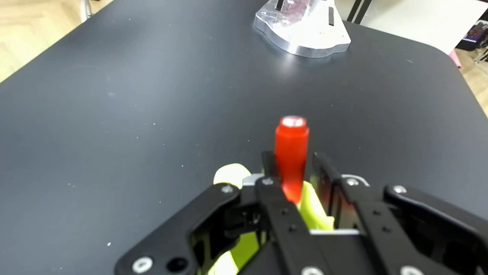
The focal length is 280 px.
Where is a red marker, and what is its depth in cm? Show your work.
Location: (292, 130)
Opposite edges: (276, 157), (305, 161)
Span in pixels = sqrt((305 - 276)**2 + (161 - 157)**2) = 29 px
Real span ~ 1.7 cm
Depth = focal length * real span / span in pixels = 280 * 1.7 / 29 = 16.4 cm
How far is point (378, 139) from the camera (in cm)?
39.2
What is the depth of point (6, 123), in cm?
29.4
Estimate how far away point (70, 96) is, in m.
0.336
